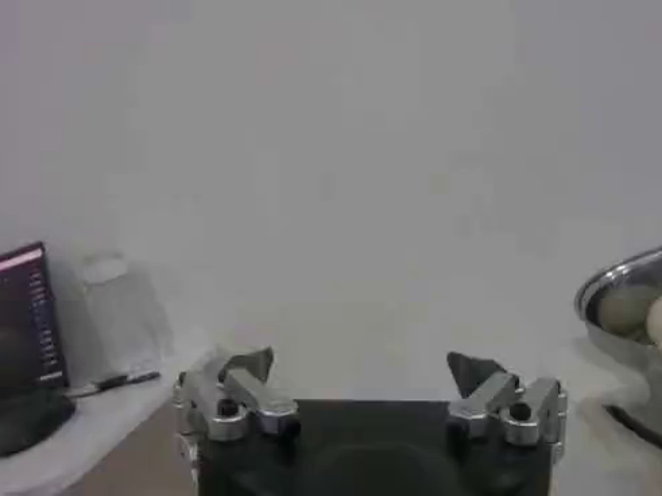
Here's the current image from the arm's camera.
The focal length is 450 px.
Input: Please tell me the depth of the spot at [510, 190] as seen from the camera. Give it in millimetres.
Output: Looks like 628 millimetres.
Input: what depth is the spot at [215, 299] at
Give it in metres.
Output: Approximately 0.751 metres.
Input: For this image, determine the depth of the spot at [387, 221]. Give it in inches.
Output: Around 26.5 inches.
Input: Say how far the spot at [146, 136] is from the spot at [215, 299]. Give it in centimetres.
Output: They're about 29.0 centimetres apart.
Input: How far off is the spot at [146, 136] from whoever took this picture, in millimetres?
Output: Estimated at 730 millimetres.
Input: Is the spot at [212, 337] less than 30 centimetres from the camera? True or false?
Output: False.
